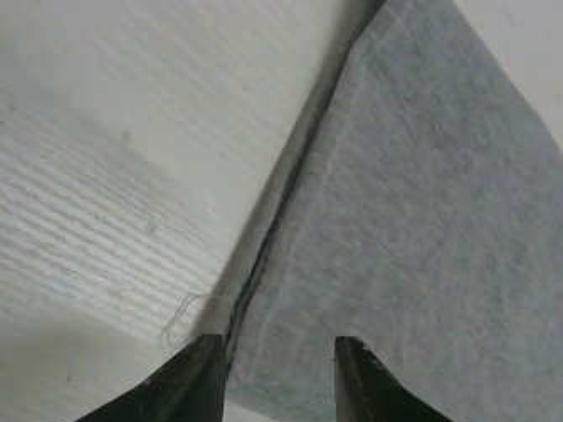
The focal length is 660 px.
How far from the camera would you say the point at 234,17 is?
0.20 metres

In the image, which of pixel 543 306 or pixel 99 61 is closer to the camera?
pixel 99 61

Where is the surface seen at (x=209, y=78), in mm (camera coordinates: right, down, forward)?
(-21, -38, 196)

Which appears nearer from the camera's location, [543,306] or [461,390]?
[461,390]

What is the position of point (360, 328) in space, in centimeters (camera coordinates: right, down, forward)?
(2.9, 4.3, 23.6)

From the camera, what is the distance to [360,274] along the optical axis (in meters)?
0.24

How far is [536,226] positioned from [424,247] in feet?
0.30

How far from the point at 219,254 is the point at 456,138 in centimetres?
12.9

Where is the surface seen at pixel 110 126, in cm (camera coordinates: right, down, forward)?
(-4.5, -2.2, 17.5)

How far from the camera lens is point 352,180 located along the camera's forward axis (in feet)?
0.77

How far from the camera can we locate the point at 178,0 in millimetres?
190

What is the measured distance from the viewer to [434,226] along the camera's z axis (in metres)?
0.27

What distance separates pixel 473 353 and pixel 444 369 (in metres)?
0.02

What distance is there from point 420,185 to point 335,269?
5.8cm

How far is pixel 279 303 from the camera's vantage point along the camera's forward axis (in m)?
0.21

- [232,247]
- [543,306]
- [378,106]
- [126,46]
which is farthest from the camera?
[543,306]

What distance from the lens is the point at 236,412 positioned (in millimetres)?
199

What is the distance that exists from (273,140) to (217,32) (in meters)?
0.04

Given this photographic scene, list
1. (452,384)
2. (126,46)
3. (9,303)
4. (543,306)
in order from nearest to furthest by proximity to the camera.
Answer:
(9,303) < (126,46) < (452,384) < (543,306)

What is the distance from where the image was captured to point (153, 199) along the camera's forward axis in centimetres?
18.3

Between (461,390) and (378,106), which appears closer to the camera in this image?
(378,106)

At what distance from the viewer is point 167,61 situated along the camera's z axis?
187 millimetres
